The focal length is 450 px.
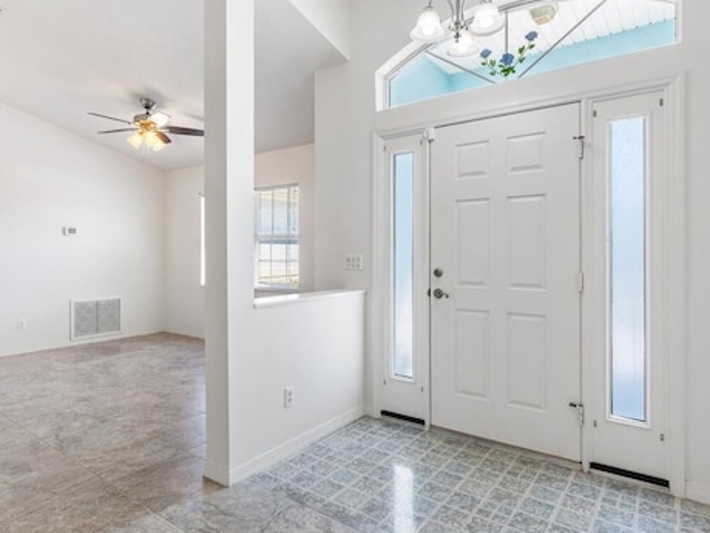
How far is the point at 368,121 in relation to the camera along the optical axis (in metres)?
3.42

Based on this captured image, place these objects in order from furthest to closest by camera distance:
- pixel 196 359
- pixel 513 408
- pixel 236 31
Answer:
pixel 196 359, pixel 513 408, pixel 236 31

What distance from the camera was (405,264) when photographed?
11.1ft

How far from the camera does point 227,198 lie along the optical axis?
240 cm

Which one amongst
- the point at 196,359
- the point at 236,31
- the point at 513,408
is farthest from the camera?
the point at 196,359

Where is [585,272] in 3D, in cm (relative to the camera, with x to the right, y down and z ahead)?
(134, 3, 266)

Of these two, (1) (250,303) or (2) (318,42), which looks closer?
(1) (250,303)

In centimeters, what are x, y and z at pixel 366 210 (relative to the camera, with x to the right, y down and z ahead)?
(8, -43, 342)

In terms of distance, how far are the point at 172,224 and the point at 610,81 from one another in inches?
253

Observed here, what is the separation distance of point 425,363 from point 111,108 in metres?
4.67

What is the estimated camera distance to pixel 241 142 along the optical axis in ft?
8.13

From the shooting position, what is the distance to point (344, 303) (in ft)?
10.8

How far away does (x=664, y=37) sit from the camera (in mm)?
2475

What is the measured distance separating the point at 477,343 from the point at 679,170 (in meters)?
1.50

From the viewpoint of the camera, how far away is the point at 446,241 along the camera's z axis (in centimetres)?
315

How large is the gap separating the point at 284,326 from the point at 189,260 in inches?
184

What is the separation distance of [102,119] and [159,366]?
3.20m

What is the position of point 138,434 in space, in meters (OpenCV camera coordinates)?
(-1.54, 1.19, 3.15)

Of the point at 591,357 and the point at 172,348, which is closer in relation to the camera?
the point at 591,357

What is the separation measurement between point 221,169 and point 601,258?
7.23 ft

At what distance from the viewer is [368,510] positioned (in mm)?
2219

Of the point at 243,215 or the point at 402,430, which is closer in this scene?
the point at 243,215

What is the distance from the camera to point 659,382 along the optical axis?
8.07 ft
